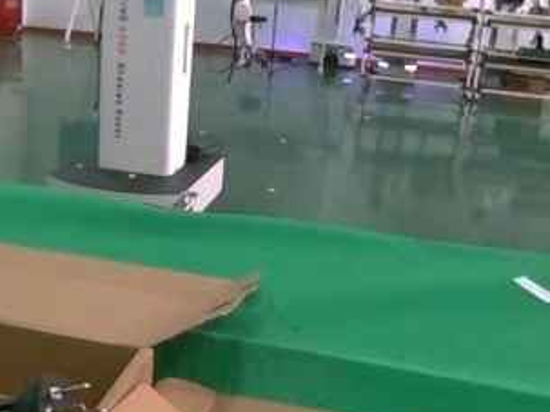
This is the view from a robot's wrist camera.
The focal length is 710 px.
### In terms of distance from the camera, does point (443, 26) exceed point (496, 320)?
yes

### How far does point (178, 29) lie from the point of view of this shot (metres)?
approx. 2.50 metres

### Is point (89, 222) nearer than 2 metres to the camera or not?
yes

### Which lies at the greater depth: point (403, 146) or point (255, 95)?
point (255, 95)

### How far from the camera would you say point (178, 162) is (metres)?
approx. 2.76 metres

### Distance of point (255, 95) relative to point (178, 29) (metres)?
approx. 2.79 metres

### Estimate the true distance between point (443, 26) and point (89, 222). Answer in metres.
approx. 5.56 metres

